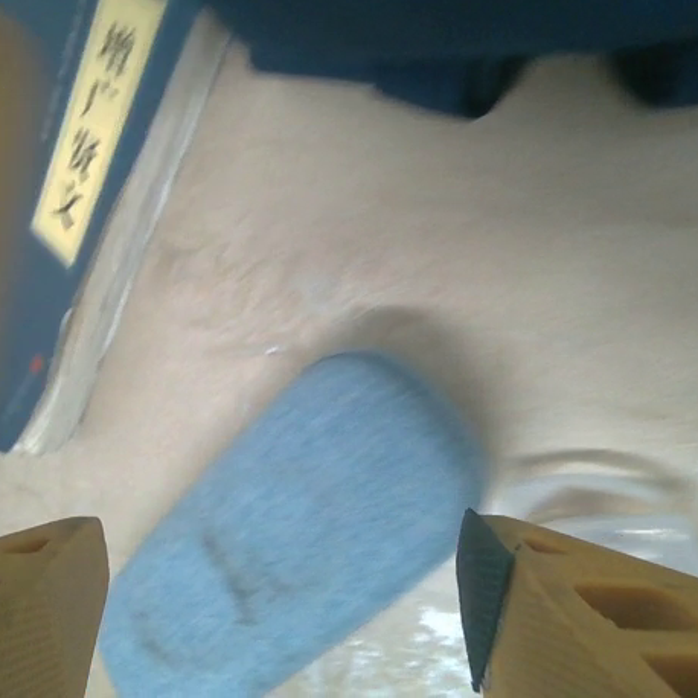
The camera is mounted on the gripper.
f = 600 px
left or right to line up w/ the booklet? left
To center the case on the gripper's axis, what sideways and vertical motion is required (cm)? left: 0.0 cm and down: 5.2 cm
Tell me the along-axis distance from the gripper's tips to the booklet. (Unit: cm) 14.1 cm
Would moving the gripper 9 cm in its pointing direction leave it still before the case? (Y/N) N
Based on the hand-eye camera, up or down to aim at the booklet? up
